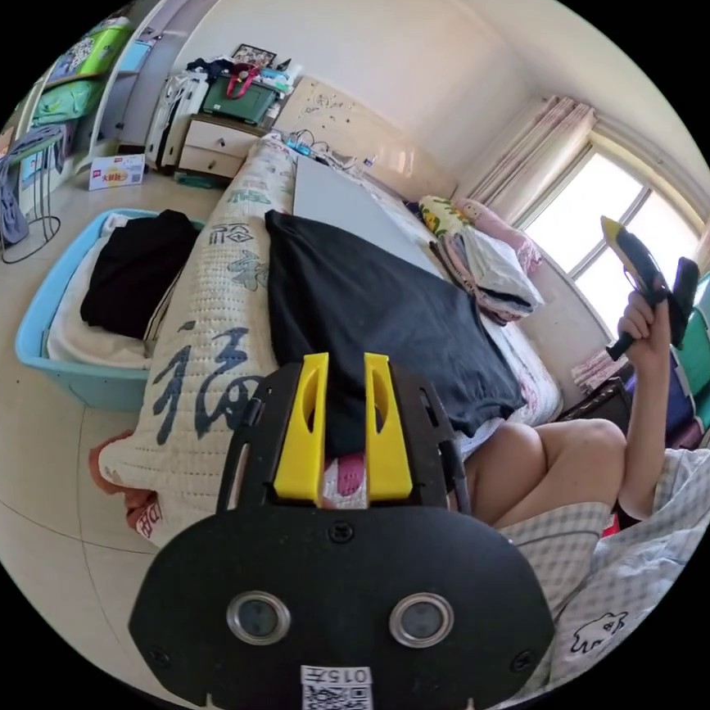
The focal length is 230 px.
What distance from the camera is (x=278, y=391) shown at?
9.3 cm

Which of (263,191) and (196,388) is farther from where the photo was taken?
(263,191)

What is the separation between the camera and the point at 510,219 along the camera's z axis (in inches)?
58.37

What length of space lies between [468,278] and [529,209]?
1.745 m

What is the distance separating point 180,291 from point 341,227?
0.336 metres

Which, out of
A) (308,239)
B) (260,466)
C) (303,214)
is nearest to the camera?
(260,466)

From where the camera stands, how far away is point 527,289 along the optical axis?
0.646 metres

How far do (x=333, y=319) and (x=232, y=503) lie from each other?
16.3 centimetres

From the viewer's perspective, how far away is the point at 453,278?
745 millimetres

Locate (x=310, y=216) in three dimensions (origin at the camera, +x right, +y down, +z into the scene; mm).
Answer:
(-79, -252, 369)

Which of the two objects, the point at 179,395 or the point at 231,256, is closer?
the point at 179,395

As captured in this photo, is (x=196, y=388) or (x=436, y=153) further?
(x=436, y=153)

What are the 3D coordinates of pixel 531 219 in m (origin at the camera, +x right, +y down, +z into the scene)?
(1.597, -1.194, 1.472)

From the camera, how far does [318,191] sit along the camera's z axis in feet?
1.755

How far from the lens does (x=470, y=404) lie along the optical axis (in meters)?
0.266

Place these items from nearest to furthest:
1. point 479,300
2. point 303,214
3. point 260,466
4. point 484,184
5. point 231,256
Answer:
point 260,466, point 231,256, point 303,214, point 479,300, point 484,184

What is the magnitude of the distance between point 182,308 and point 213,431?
12.0cm

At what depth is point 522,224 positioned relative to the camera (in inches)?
60.71

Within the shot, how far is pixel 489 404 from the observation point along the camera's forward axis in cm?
29.9

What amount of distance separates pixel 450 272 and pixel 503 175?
167.9 cm

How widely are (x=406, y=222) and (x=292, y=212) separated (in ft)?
2.877

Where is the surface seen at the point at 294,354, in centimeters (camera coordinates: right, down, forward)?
(-4.4, -0.1, 16.1)

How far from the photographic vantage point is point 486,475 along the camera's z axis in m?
0.325
